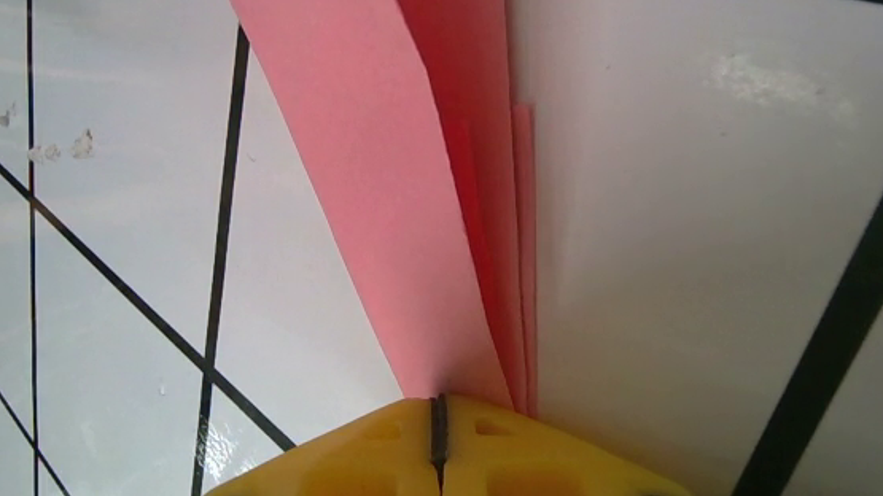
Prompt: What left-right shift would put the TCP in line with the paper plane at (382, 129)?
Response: 9mm to the left.

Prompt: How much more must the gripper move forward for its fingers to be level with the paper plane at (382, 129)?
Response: About 16mm.

